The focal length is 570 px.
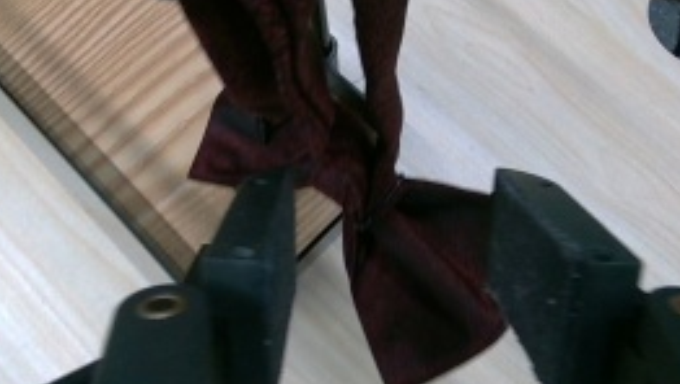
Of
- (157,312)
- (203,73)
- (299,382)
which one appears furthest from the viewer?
(203,73)

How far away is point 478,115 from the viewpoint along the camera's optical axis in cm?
24.6

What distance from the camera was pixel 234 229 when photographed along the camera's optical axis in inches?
3.19

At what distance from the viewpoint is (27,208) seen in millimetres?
239

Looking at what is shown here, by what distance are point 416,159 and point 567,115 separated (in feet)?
0.229

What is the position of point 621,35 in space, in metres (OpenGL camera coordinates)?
(0.129, 0.072, -0.255)

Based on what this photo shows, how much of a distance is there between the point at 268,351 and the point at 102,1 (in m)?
0.229

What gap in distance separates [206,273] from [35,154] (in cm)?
20.8

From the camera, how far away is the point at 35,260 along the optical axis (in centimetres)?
23.3

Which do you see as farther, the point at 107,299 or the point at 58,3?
the point at 58,3

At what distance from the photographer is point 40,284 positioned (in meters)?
0.231

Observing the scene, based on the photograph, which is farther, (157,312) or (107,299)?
(107,299)

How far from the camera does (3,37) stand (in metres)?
0.248

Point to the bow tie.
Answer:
(406,258)

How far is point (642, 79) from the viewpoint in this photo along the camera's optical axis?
0.250 meters

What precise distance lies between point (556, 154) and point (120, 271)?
0.621 ft

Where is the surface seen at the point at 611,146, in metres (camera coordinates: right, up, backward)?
(0.117, 0.020, -0.242)

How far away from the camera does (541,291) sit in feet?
0.270
